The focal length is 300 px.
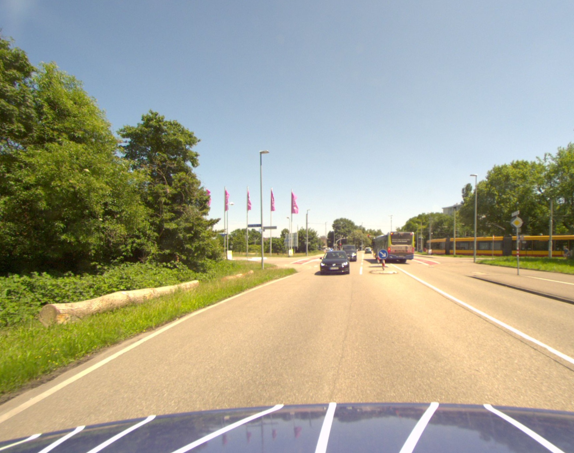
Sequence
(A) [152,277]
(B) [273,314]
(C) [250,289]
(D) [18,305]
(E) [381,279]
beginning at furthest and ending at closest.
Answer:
(E) [381,279], (A) [152,277], (C) [250,289], (D) [18,305], (B) [273,314]

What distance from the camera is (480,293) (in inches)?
392

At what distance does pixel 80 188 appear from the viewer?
420 inches

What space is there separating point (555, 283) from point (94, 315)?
15.9m

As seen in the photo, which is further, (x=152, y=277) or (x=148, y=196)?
(x=148, y=196)

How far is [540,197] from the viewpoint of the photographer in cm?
5155

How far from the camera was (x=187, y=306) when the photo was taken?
7.81 meters

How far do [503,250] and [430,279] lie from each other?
37.3 metres

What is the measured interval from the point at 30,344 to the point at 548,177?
66.2m

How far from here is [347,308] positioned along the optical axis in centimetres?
794

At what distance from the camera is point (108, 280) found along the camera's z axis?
11031 mm

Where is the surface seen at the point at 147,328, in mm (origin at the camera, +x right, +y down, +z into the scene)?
(-2814, 2138, 6624)

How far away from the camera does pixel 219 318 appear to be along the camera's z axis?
25.2 ft

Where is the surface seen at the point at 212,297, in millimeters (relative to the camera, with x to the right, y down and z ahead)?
(-2208, 2249, 9704)

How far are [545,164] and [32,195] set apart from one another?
70565 mm

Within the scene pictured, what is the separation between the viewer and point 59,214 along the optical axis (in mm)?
10792

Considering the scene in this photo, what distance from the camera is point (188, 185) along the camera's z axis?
1825cm

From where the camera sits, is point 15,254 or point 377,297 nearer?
point 377,297

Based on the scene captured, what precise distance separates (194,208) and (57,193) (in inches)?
368

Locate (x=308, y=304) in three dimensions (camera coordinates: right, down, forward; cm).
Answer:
(71, 238, 898)

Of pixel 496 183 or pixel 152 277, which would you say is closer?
pixel 152 277

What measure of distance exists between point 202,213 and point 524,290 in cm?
1675

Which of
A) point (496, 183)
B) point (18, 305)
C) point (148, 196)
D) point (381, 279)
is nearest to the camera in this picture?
point (18, 305)
